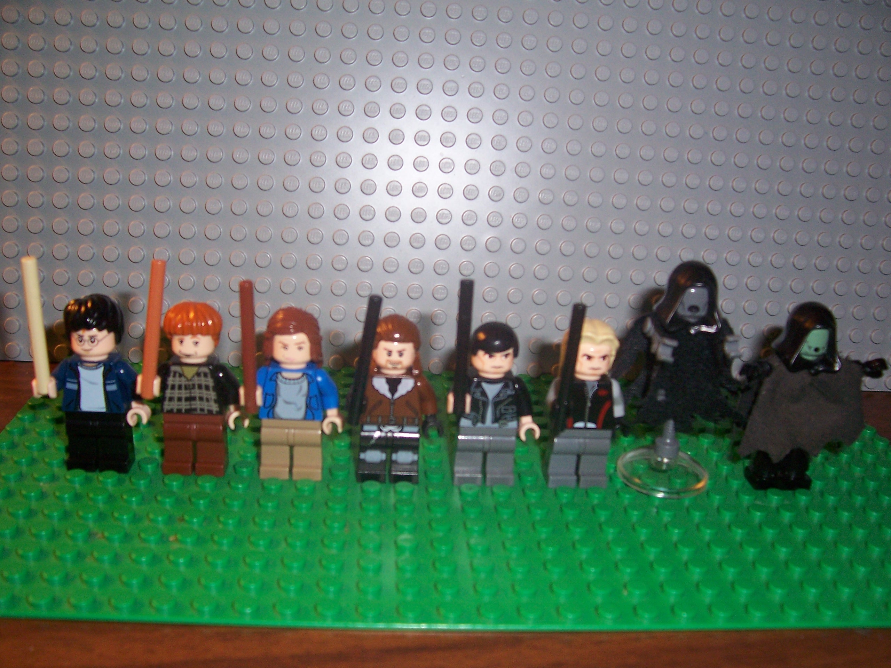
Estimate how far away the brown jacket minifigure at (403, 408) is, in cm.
21.4
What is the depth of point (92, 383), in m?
0.199
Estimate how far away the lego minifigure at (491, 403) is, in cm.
21.6
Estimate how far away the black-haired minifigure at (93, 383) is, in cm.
20.8
